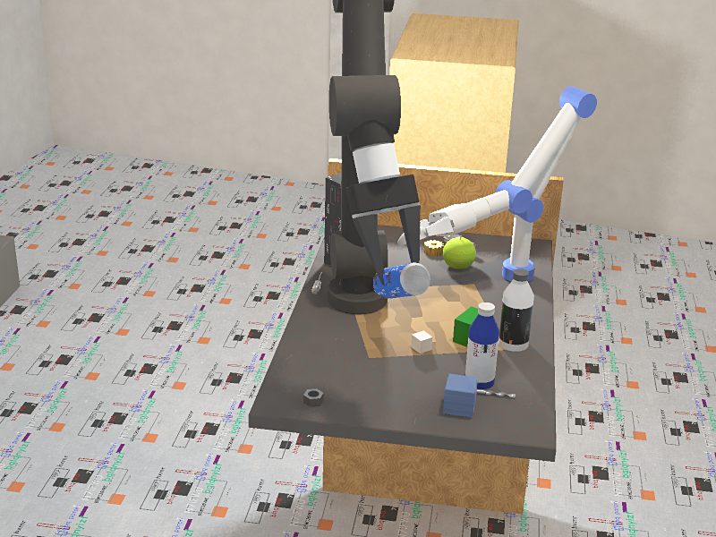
Does the cube located at [460, 396] appear deeper in the image than the spot at [300, 278]? Answer: no
What's the depth of the bottle located at [482, 346] in this frame in m? Number only. Answer: 1.99
Checking: how far is the gear located at [433, 248] from my camera right now in m? Number only. Answer: 2.52
How far apart, point to point, are the bottle located at [482, 346] and the gear located at [433, 248] in m? Number only. Answer: 0.57
